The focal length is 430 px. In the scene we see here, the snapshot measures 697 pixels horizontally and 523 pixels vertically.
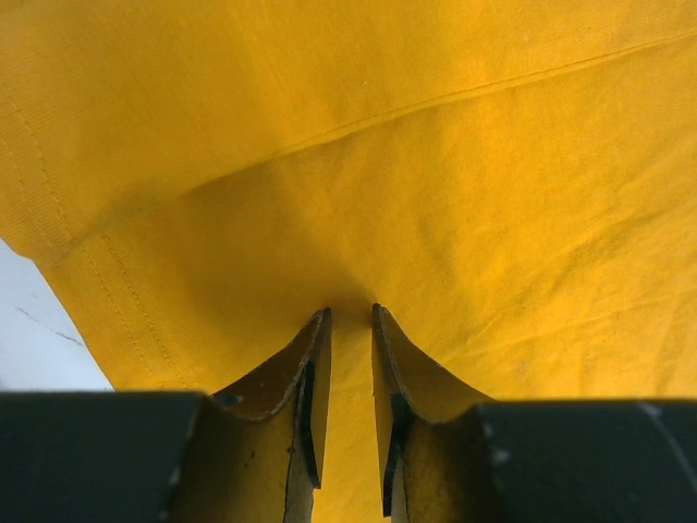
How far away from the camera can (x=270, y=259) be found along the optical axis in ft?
0.461

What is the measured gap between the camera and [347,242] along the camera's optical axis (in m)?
0.142

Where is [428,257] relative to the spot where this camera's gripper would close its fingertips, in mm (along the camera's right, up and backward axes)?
(28, 21, 0)

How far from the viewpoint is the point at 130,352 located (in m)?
0.145

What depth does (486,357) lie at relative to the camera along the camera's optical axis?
17.2 cm

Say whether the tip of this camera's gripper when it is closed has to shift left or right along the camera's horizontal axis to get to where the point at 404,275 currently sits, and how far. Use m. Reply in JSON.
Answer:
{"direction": "right", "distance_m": 0.019}

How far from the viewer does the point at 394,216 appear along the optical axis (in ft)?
0.465

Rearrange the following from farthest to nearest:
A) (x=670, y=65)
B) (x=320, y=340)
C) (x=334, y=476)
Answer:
(x=334, y=476) → (x=670, y=65) → (x=320, y=340)

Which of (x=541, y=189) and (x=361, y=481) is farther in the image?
(x=361, y=481)

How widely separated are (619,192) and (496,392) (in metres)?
0.092

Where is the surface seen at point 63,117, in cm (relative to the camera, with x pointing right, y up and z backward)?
(-7.9, 4.0, -11.4)

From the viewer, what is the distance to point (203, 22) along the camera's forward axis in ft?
0.363

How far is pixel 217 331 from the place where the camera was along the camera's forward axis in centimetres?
14.7

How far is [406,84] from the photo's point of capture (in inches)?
4.94

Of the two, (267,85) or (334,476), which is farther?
(334,476)

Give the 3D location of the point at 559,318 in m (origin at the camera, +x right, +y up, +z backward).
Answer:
(0.082, -0.022, -0.170)

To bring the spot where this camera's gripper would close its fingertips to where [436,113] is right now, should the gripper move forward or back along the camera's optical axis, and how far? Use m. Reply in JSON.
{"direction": "back", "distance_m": 0.019}

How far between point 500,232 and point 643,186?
0.055 metres

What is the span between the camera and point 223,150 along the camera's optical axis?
0.408 ft

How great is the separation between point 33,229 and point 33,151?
0.076ft

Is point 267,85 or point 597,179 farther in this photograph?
point 597,179

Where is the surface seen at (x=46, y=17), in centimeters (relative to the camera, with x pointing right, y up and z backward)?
(-7.7, 6.1, -10.5)

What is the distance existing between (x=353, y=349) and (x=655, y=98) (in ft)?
0.439

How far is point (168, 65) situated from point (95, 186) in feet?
0.133

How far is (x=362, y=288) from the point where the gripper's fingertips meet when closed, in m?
0.011

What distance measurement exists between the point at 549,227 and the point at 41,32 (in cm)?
16.2

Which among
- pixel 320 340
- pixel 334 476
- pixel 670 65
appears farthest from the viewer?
pixel 334 476
